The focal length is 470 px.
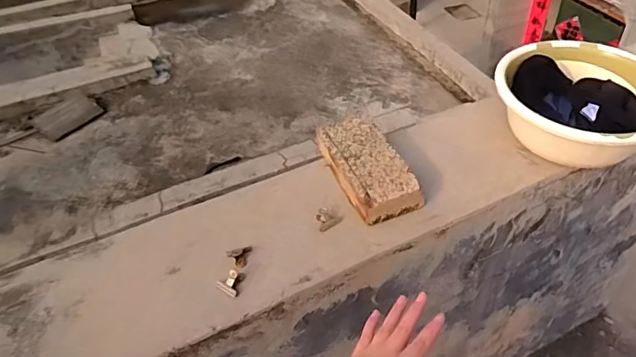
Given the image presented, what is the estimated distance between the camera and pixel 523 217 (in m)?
0.87

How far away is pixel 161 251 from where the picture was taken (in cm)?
78.1

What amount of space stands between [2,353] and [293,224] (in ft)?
1.43

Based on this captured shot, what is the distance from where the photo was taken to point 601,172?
2.942 ft

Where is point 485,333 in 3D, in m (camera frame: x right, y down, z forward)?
(0.460, 0.424, 1.217)

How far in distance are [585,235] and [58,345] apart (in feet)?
3.61

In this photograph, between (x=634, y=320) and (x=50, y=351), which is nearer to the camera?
(x=50, y=351)

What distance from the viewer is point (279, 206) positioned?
0.87 meters

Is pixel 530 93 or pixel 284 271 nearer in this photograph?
pixel 284 271

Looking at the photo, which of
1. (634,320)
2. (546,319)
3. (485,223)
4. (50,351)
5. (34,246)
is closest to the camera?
(50,351)

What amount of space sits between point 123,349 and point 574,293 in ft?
4.09

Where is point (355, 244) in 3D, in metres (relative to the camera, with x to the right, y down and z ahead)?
(0.065, 0.108, 0.765)

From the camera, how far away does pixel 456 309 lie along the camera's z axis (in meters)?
1.02

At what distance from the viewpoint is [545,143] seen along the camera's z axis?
79.7 cm

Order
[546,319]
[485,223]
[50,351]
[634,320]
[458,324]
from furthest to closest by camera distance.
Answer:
1. [634,320]
2. [546,319]
3. [458,324]
4. [485,223]
5. [50,351]

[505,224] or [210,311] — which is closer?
[210,311]

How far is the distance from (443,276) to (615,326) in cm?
114.8

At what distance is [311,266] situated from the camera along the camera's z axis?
0.74 metres

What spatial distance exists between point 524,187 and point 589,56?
30.8cm

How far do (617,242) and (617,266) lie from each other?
0.612ft

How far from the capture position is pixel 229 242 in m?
0.81

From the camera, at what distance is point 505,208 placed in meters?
0.82

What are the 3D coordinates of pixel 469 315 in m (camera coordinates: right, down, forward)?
(0.364, 0.326, 1.071)
